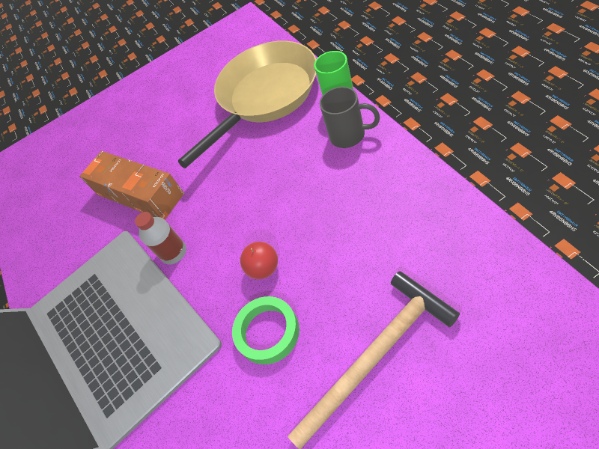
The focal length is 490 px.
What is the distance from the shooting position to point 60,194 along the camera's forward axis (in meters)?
1.119

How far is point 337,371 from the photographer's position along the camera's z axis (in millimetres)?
740

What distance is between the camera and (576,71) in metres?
2.155

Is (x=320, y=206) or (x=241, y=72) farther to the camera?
(x=241, y=72)

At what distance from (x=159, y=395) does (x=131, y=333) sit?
132 millimetres

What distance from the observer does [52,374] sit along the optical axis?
82.7cm

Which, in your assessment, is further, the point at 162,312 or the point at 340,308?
the point at 162,312

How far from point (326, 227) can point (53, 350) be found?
1.754 ft

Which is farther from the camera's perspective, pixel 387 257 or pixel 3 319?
pixel 3 319

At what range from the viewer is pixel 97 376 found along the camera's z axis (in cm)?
82.5

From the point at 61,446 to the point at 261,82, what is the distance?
32.52 inches

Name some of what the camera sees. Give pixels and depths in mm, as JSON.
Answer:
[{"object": "box", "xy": [132, 184], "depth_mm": 976}, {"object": "bottle", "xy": [160, 238], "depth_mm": 865}, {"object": "hammer", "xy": [375, 353], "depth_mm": 715}]

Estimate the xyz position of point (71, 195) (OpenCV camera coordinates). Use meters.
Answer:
(-0.513, -0.065, 1.106)

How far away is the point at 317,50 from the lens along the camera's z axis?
2684mm

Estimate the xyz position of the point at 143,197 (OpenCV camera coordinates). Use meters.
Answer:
(-0.301, -0.053, 0.949)

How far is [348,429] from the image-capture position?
691 mm

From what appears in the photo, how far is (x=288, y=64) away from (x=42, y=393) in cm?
84.2

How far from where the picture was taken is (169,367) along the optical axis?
799 millimetres
